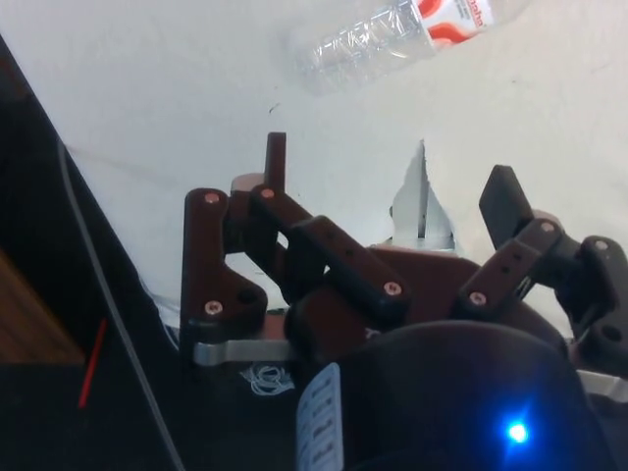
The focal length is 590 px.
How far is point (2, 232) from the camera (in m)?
1.074
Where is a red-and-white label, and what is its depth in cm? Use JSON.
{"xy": [452, 22], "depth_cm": 44.0}
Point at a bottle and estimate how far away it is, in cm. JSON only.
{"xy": [351, 53], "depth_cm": 53.4}
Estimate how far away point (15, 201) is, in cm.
115.4
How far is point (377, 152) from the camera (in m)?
0.624
